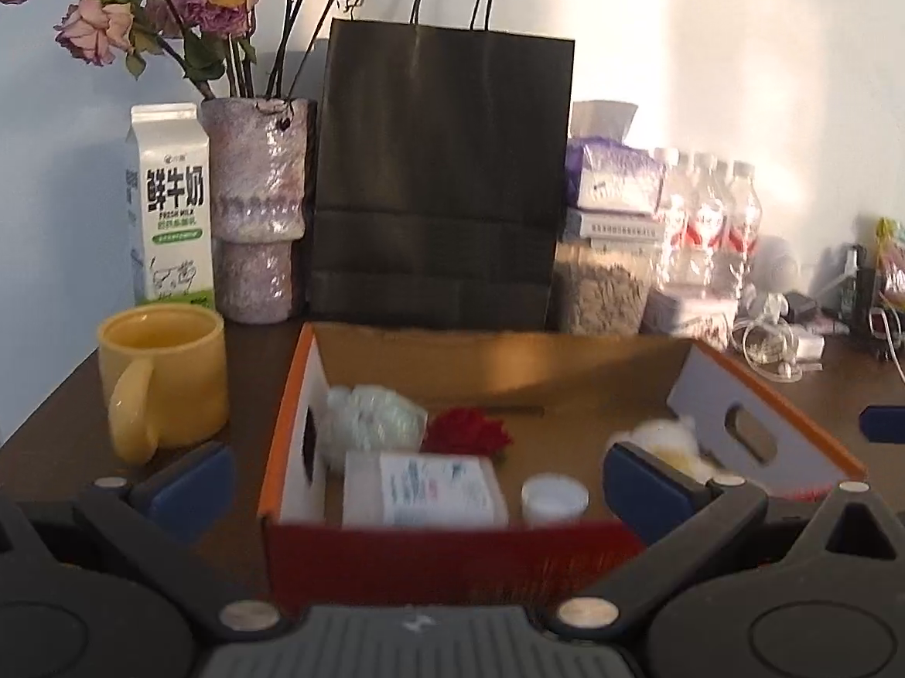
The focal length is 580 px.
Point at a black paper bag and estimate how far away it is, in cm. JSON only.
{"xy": [443, 129], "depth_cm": 56.1}
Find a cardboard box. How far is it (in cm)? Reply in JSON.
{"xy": [563, 394], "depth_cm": 45.8}
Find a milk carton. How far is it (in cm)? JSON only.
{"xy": [168, 143], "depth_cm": 48.6}
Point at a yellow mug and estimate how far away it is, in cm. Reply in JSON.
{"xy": [159, 356], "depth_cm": 34.4}
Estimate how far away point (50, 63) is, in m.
0.59
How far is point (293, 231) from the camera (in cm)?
58.0
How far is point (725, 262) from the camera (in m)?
0.69
